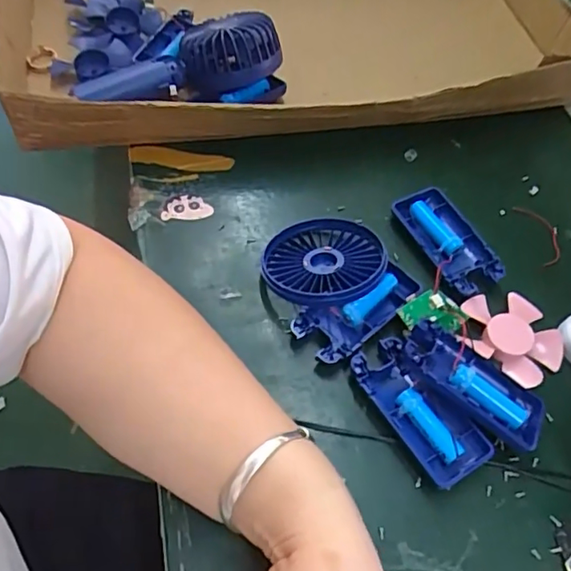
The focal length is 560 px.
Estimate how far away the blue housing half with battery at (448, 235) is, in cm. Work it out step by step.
Endpoints: (399, 199), (477, 293)
Actual size ≈ 9.4 cm
Apparent size = √((477 − 399)² + (293 − 199)²) = 122 px
Distance from the camera = focal length × actual size ÷ apparent size = 560 × 9.4 ÷ 122 = 43.1 cm
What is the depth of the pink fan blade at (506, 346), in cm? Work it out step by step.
Endpoints: (465, 300), (558, 370)
Actual size ≈ 8.0 cm
Apparent size = √((558 − 465)² + (370 − 300)²) = 116 px
Distance from the camera = focal length × actual size ÷ apparent size = 560 × 8.0 ÷ 116 = 38.6 cm
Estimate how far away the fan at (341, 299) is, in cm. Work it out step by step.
Endpoints: (285, 228), (375, 333)
Actual size ≈ 9.7 cm
Apparent size = √((375 − 285)² + (333 − 228)²) = 138 px
Distance from the camera = focal length × actual size ÷ apparent size = 560 × 9.7 ÷ 138 = 39.4 cm
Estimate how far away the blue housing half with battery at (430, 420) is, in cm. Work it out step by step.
Endpoints: (358, 351), (460, 481)
Actual size ≈ 10.3 cm
Apparent size = √((460 − 358)² + (481 − 351)²) = 165 px
Distance from the camera = focal length × actual size ÷ apparent size = 560 × 10.3 ÷ 165 = 35.0 cm
